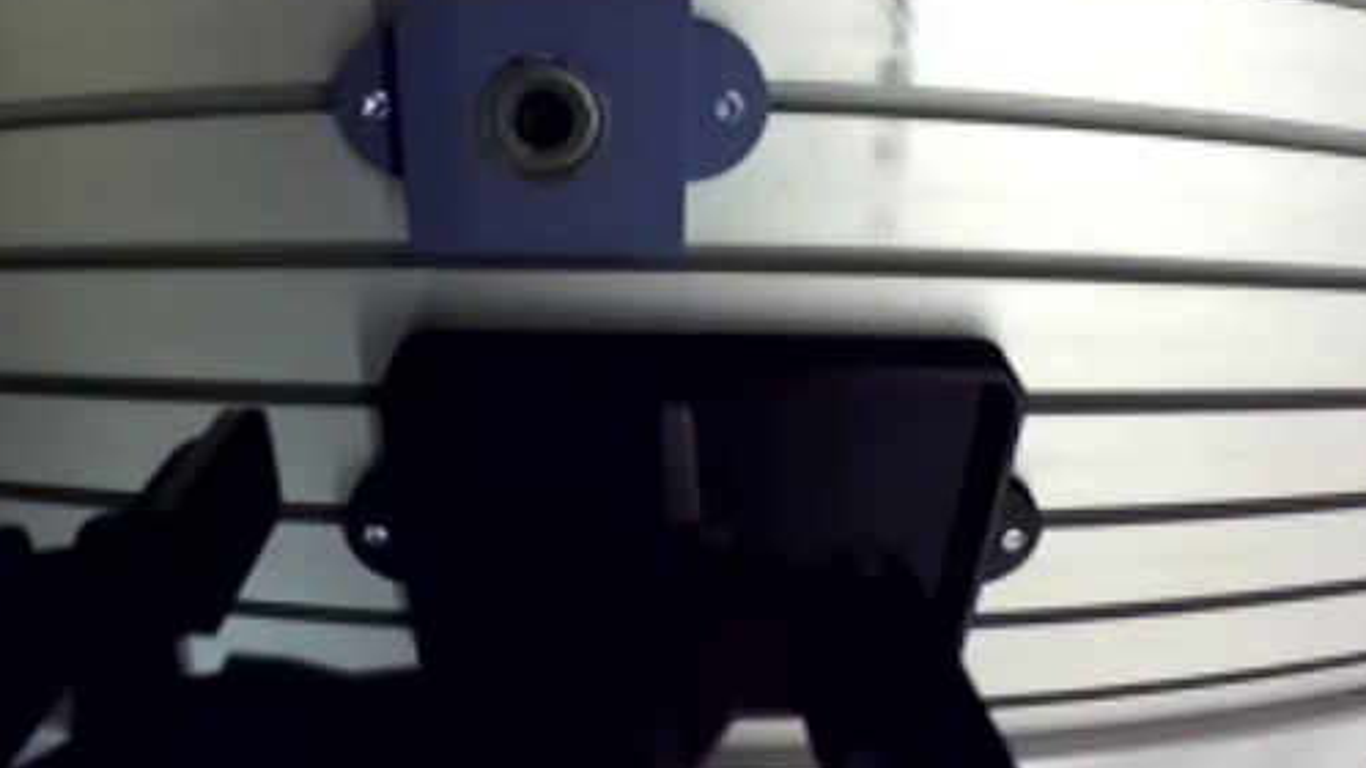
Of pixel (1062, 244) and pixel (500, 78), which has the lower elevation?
Pixel (1062, 244)

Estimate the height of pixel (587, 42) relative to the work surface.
Around 24 mm

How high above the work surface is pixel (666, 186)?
Around 26 mm

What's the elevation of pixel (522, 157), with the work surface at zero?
Around 26 mm

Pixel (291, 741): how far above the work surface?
Around 225 mm

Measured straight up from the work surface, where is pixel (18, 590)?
Around 196 mm

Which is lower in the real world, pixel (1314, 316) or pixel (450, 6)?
Pixel (1314, 316)

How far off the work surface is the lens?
Around 284 mm

